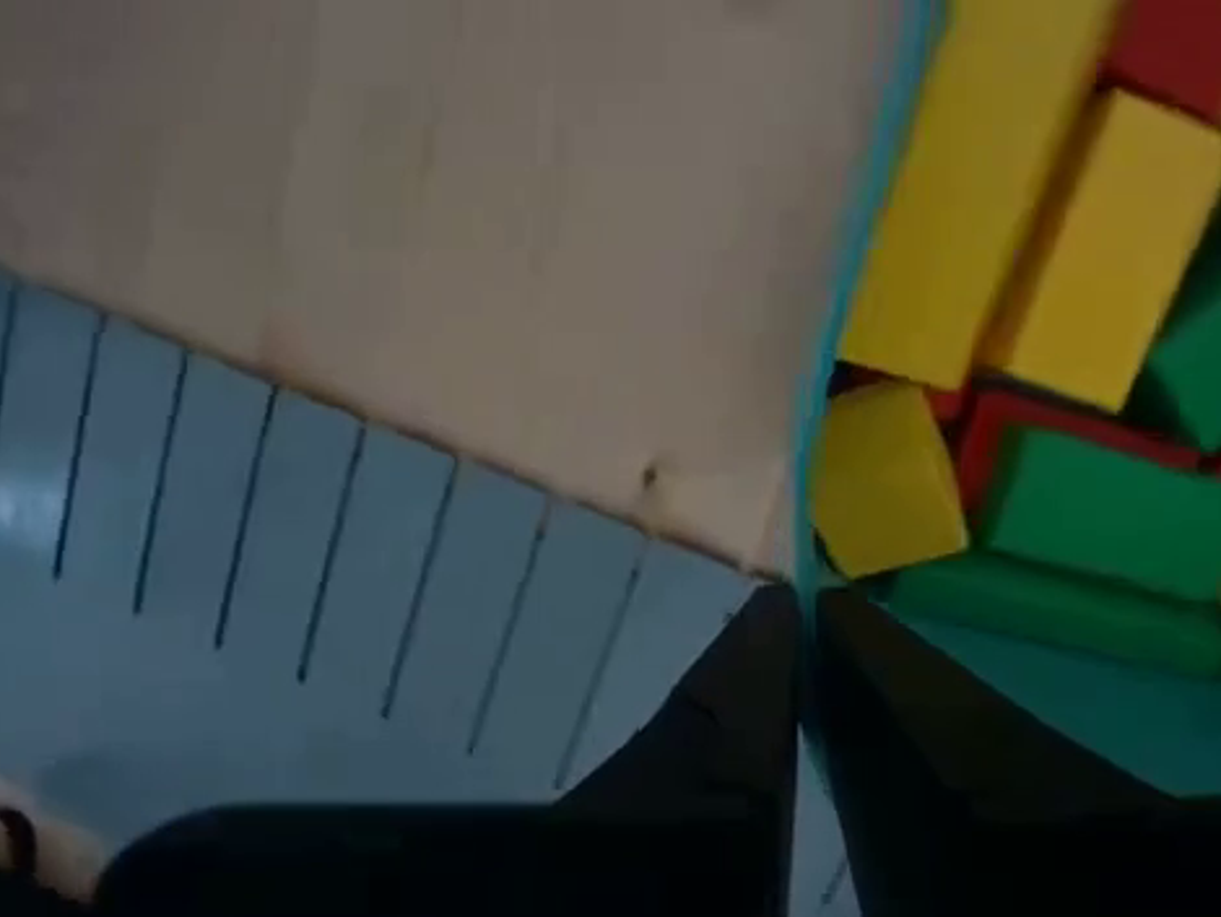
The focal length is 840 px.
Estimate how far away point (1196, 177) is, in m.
0.187
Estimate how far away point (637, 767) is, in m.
0.061
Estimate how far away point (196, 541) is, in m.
0.285
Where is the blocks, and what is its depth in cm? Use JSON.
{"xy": [1139, 339], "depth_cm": 19.8}
